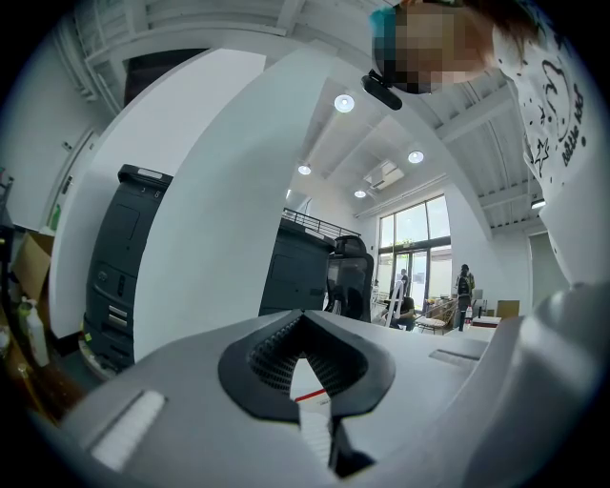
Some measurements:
how far away is the surface at (241, 126) from the camera in this shot
Roughly 23.6 centimeters.
Tell me how far into the scene the surface at (243, 150) sits, measured from the camera.
23.1 centimeters or so.
How far is the surface at (346, 278) from me, looking through this camera?
Maybe 103.8 centimeters.
Quick one: the surface at (333, 123) nearer the lens than the surface at (388, 203)?
yes
What's the depth of the surface at (234, 178) in this frame?
The depth is 21.9 centimeters.
